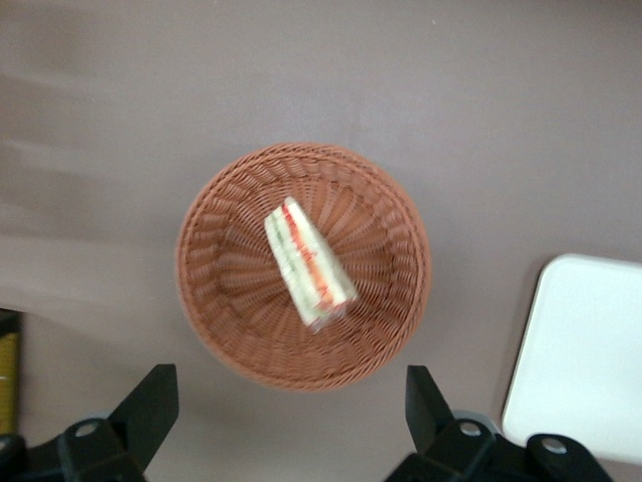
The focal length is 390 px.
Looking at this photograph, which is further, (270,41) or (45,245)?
(45,245)

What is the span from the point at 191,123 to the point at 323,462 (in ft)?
1.615

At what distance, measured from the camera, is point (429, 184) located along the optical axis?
477 millimetres

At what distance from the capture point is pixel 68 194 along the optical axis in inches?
19.26

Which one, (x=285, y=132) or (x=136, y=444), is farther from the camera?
(x=285, y=132)

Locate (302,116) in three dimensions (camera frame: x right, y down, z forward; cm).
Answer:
(-2.5, -15.5, 46.6)

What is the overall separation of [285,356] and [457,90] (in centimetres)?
38.5

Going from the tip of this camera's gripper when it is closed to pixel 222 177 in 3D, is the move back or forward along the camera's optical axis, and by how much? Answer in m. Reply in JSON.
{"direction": "forward", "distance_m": 0.264}

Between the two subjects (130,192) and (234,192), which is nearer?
(234,192)

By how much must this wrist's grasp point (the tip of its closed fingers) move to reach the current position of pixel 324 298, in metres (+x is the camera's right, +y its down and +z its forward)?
(0.013, -0.002, 0.210)

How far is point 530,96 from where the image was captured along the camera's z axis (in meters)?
0.456

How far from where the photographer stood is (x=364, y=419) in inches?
21.21

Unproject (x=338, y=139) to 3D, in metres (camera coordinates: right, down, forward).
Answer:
(0.018, -0.129, 0.469)

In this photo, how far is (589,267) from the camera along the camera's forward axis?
0.488 m

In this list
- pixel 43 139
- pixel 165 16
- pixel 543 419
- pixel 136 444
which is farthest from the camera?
pixel 543 419

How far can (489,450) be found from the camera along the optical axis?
9.7 centimetres

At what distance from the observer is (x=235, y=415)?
542 millimetres

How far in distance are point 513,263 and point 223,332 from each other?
0.375 m

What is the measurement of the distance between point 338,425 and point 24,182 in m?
0.520

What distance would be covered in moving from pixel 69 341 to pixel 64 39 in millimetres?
382

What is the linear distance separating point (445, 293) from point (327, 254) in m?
0.188

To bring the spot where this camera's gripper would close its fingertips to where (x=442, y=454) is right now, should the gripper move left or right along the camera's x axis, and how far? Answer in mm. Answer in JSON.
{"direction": "right", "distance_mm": 41}

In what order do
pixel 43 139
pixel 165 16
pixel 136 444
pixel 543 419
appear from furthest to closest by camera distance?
pixel 543 419
pixel 43 139
pixel 165 16
pixel 136 444

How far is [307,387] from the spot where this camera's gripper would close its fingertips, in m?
0.328

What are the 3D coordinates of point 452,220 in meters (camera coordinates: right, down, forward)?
(0.161, -0.032, 0.485)

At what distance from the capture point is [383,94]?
45.9 centimetres

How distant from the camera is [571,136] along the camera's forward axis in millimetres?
463
